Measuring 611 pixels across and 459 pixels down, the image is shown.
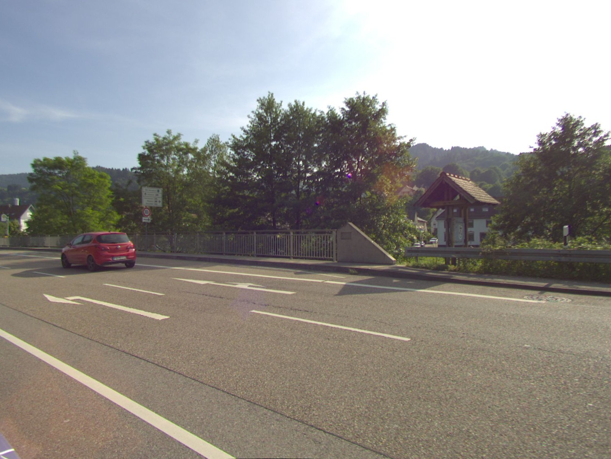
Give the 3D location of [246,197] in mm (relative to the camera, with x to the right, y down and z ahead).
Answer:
(-4358, -2284, 27596)

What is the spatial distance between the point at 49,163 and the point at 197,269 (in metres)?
33.2

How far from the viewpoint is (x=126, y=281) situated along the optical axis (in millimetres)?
11194

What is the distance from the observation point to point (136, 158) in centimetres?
3387

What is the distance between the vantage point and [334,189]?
30.3 metres

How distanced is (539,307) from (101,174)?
44.8 metres

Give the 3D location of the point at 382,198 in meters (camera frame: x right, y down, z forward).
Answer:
(5.43, -2.13, 27.45)

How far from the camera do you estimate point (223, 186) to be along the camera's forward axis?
25597 mm

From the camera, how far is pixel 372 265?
13.1 m

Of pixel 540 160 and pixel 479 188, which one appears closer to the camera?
pixel 479 188

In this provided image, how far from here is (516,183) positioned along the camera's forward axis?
23.3m

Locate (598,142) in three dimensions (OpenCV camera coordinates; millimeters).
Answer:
(16293, -4696, 22511)

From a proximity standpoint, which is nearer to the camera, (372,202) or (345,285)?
(345,285)

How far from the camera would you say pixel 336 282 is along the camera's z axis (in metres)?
10.4

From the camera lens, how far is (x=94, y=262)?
13.6 meters

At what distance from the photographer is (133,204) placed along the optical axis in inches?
1251

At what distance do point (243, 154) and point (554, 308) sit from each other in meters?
23.5

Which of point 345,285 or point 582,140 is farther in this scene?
point 582,140

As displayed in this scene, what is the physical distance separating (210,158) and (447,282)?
25.7 metres

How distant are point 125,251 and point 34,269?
6199 mm

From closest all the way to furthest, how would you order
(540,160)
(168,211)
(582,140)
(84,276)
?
(84,276) < (582,140) < (540,160) < (168,211)

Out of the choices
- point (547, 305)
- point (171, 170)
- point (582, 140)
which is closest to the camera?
point (547, 305)

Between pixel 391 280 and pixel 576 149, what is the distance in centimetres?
1727
